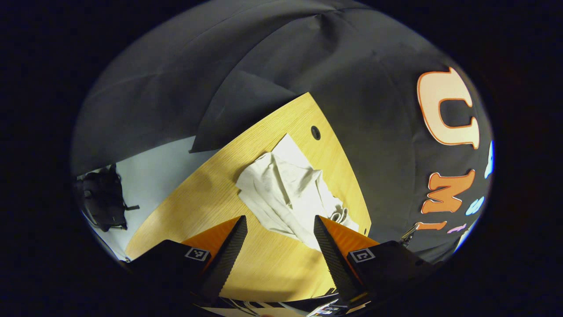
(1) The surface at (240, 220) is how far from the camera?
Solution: Estimated at 12.8 cm.
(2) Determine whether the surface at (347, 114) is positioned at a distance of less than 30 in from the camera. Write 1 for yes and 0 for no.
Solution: 1
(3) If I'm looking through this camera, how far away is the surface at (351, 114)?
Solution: 39.8 cm.
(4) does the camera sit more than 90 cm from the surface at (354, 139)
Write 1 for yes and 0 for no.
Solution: 0
